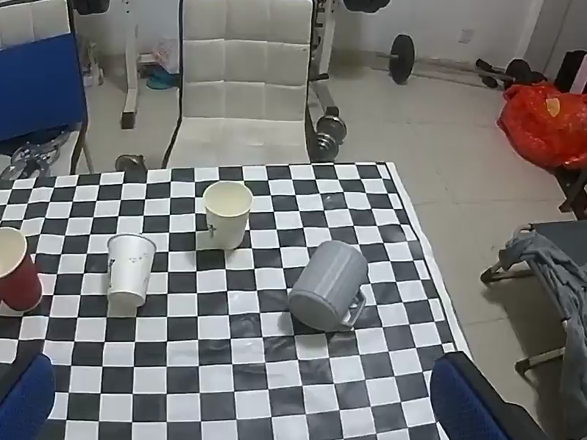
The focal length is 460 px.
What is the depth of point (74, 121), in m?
1.407
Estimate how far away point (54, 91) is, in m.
1.334
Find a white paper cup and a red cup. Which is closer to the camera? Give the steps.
White paper cup: pixel (226, 201), depth: about 67.2 cm
Red cup: pixel (1, 261), depth: about 56.3 cm
Compare the depths: 56.3 < 67.2
Answer: red cup
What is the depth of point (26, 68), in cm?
126.5
